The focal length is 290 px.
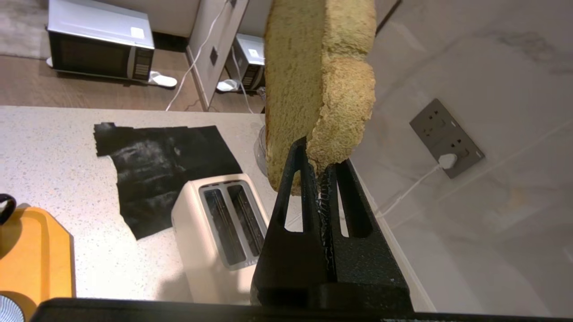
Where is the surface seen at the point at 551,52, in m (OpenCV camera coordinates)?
(0.474, -0.194, 0.509)

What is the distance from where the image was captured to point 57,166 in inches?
21.07

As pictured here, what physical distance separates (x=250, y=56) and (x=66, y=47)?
1.000 metres

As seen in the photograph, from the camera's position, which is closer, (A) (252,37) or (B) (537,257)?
(B) (537,257)

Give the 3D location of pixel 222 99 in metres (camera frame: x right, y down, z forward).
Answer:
(-0.429, -0.420, 1.933)

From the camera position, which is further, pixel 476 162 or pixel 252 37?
pixel 252 37

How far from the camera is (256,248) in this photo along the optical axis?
454mm

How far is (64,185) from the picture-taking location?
523 millimetres

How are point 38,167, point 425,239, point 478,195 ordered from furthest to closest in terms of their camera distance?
point 425,239, point 478,195, point 38,167

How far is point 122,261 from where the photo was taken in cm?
50.2

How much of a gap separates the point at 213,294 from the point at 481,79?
657 millimetres

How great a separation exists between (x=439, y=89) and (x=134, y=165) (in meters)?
0.700

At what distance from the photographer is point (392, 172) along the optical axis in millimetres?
775

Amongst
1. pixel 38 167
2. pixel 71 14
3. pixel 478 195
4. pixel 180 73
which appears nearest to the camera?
pixel 38 167

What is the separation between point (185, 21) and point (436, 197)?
1.890m

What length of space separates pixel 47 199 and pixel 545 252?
2.948 feet

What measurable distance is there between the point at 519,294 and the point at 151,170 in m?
0.789

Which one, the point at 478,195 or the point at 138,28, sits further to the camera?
the point at 138,28

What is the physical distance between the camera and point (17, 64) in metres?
1.425

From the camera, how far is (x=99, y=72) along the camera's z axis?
158.4 cm

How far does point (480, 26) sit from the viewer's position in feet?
1.962

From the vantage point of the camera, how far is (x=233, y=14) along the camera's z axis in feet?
4.823

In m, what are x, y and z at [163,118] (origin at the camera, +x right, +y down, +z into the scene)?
(-0.301, -0.105, 0.702)
